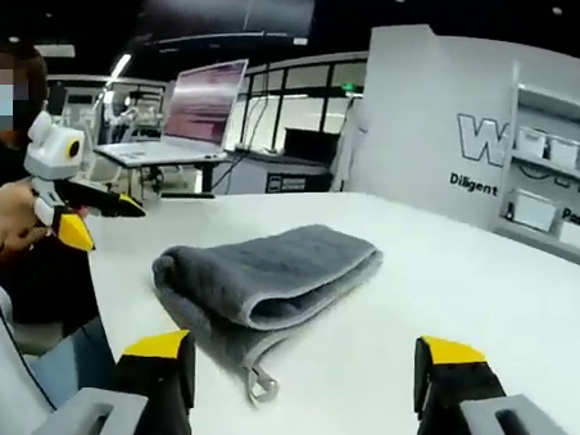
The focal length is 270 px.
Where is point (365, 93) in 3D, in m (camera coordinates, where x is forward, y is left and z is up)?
(2.919, -0.889, 1.487)

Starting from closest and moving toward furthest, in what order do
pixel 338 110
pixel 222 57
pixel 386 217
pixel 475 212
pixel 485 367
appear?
pixel 485 367 < pixel 222 57 < pixel 386 217 < pixel 475 212 < pixel 338 110

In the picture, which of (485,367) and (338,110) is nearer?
(485,367)

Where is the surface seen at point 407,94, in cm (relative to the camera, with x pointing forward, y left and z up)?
(259.4, -129.5, 136.8)

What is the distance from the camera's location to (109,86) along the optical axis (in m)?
4.54

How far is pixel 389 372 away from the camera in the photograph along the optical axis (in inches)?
8.29

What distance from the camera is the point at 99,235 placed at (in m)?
0.39

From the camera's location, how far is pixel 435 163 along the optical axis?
2.52m

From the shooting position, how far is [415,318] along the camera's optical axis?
303 mm

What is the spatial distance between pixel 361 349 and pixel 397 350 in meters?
0.04

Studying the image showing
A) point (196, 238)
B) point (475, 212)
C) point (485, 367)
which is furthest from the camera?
point (475, 212)

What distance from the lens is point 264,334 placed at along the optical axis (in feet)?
0.69

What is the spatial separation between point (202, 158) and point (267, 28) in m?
0.36

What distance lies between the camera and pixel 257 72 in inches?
202.91

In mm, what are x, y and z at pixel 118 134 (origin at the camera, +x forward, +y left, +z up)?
(3816, 2934, 1406)

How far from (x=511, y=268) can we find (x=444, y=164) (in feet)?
7.54

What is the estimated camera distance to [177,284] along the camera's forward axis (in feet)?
0.85

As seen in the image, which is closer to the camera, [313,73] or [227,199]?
[227,199]

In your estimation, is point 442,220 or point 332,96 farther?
point 332,96

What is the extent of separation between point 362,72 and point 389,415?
13.904 ft

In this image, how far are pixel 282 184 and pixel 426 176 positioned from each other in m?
1.52

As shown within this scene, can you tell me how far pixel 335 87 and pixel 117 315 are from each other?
4375mm

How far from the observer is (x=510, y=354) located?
217 millimetres
